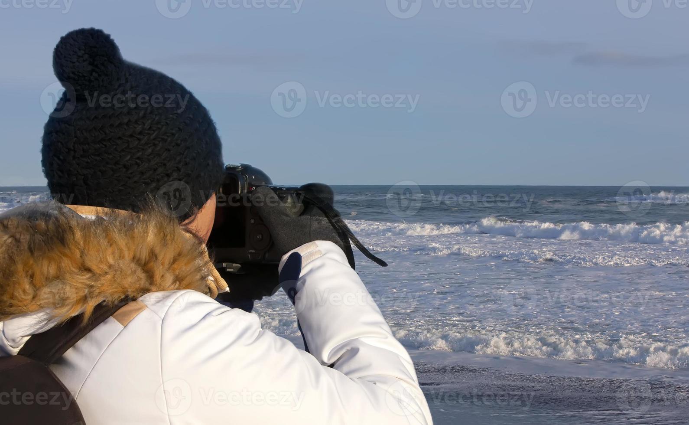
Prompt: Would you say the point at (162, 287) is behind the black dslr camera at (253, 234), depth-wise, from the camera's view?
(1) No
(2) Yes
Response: 1

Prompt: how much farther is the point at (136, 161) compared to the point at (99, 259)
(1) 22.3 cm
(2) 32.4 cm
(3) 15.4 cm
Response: 3

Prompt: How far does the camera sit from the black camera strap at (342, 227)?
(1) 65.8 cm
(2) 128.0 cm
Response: 2

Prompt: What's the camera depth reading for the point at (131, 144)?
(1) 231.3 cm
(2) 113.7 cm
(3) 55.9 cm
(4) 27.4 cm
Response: 2

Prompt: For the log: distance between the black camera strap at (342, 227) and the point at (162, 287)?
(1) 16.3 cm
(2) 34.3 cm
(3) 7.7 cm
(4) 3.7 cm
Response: 2

